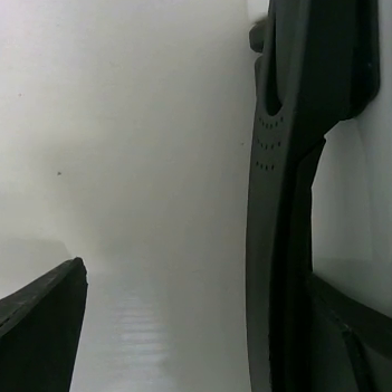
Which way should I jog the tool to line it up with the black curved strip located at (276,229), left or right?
Right
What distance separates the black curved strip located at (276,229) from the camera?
4 inches
